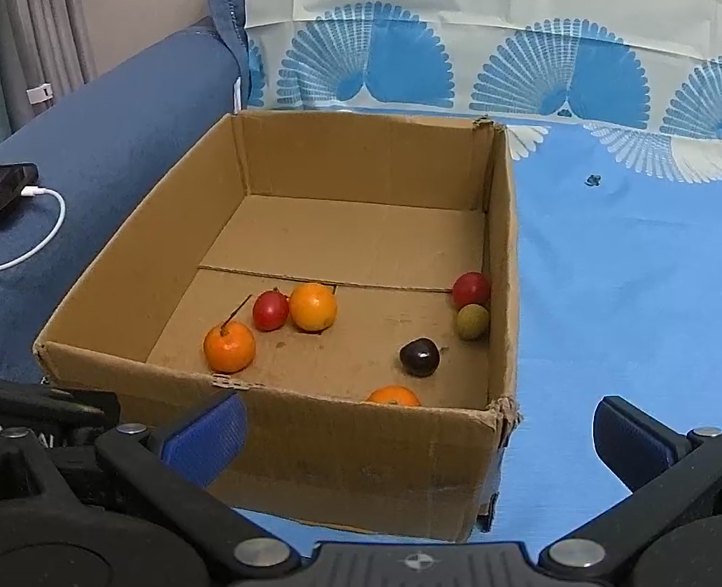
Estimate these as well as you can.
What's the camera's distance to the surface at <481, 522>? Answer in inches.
12.6 inches.

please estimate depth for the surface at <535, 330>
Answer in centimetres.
45.3 centimetres.

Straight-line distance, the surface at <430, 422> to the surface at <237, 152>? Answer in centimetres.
41.5 centimetres.

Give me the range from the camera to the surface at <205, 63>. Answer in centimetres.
69.5 centimetres.

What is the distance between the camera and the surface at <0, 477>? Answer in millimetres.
75 millimetres.

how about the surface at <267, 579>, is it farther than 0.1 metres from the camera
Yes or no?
No.

